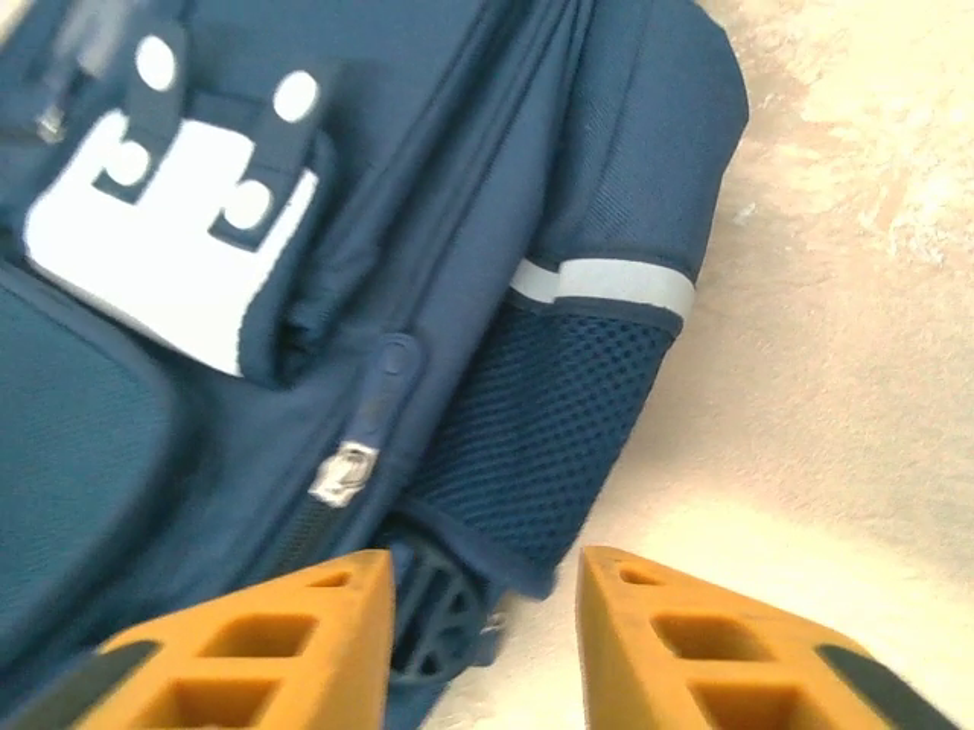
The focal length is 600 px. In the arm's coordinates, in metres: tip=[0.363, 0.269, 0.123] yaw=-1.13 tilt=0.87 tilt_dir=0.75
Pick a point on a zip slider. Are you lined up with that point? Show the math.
Zip slider: pixel (343, 475)
Spot straight below the gripper: (563, 578)
Gap right in the image ≈ -0.047 m
Gap up in the image ≈ 0.022 m
Image right, in the arm's axes = (cos(yaw), sin(yaw)) = (cos(-1.13), sin(-1.13)) = (0.427, -0.904)
Image up, in the arm's axes = (-sin(yaw), cos(yaw)) = (0.904, 0.427)
Move = gap right × image right + gap up × image up = -0.047 × (0.427, -0.904) + 0.022 × (0.904, 0.427) = (0.000, 0.052) m
Target = tip + move = (0.363, 0.269) + (0.000, 0.052) = (0.363, 0.321) m
Length of the move = √(0.000² + 0.052²) = 0.052 m
Lined up (within 0.02 m)? 0.052 ≥ 0.02, so no
